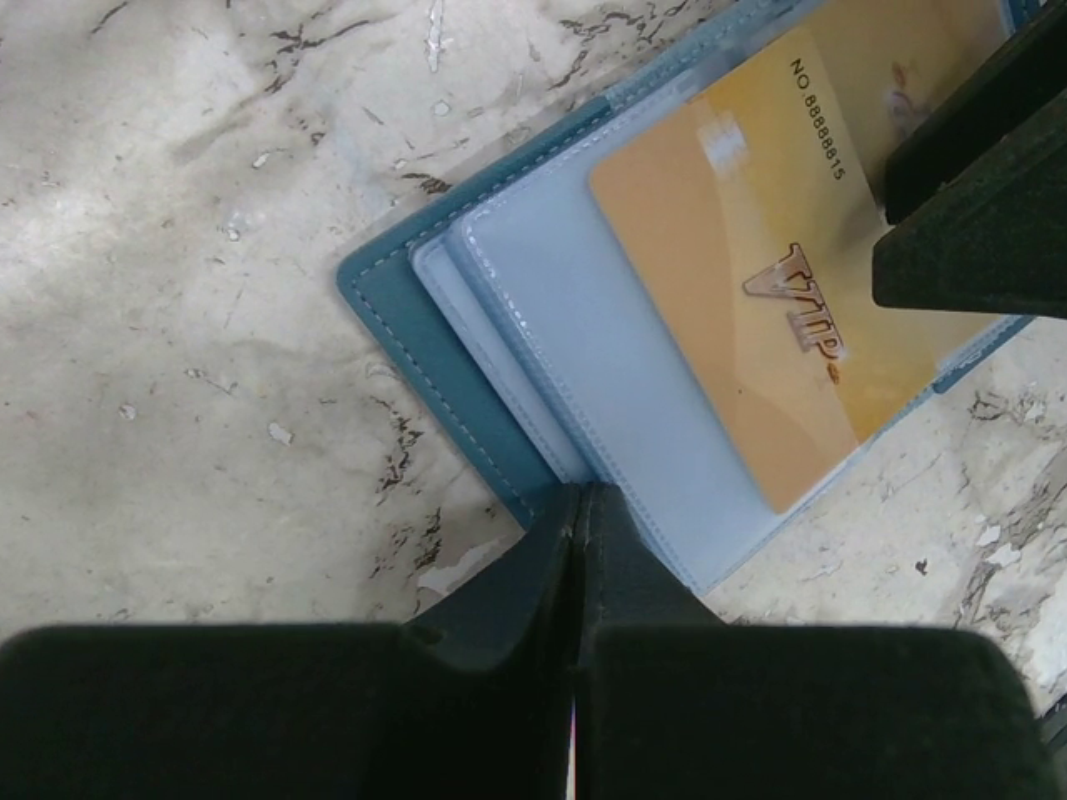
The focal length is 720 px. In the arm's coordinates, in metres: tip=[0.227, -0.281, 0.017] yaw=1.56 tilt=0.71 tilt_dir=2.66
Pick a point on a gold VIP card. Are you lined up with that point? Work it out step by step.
Gold VIP card: pixel (757, 269)
Going straight down, the gripper lands at: (574, 488)
Offset right in the picture ≈ 0.035 m
Offset up in the picture ≈ 0.046 m
Picture right, in the arm's axes = (cos(yaw), sin(yaw)) = (cos(1.56), sin(1.56)) = (0.011, 1.000)
Picture up, in the arm's axes = (-sin(yaw), cos(yaw)) = (-1.000, 0.011)
Move = offset right × picture right + offset up × picture up = 0.035 × (0.011, 1.000) + 0.046 × (-1.000, 0.011) = (-0.046, 0.036) m
Target = tip + move = (0.227, -0.281) + (-0.046, 0.036) = (0.181, -0.245) m
Length of the move = √((-0.046)² + 0.036²) = 0.058 m
Lined up (within 0.02 m)? 0.058 ≥ 0.02, so no
